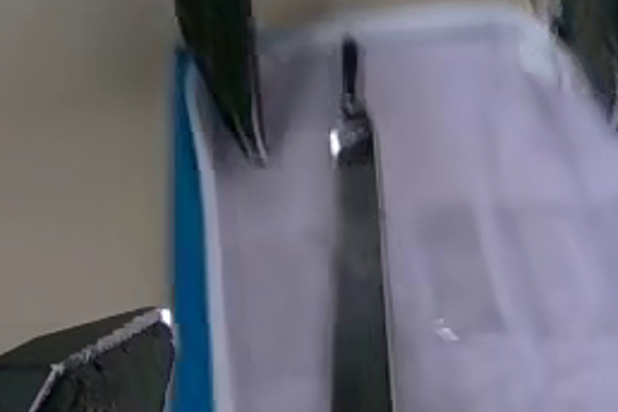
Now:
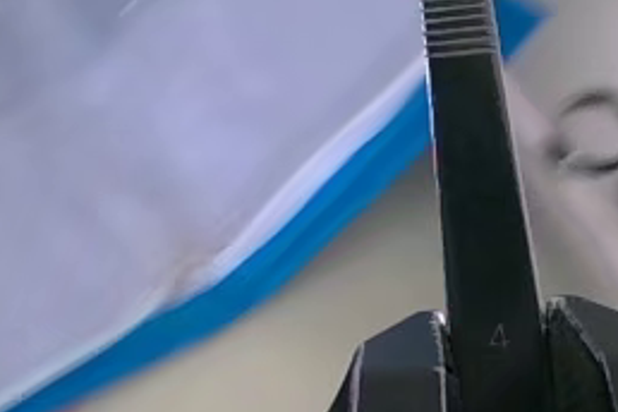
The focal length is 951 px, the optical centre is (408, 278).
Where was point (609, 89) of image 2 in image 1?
out of view
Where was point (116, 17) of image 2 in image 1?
out of view
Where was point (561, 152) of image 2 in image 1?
out of view
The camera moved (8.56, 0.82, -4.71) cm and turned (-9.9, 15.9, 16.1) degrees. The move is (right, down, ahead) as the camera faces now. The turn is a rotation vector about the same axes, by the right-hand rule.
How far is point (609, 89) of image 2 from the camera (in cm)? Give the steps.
Same point in image 1: out of view, so can't triangulate
Estimated depth ~ 25.8 cm
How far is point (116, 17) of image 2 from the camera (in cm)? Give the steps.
Same point in image 1: out of view, so can't triangulate
Estimated depth ~ 23.7 cm
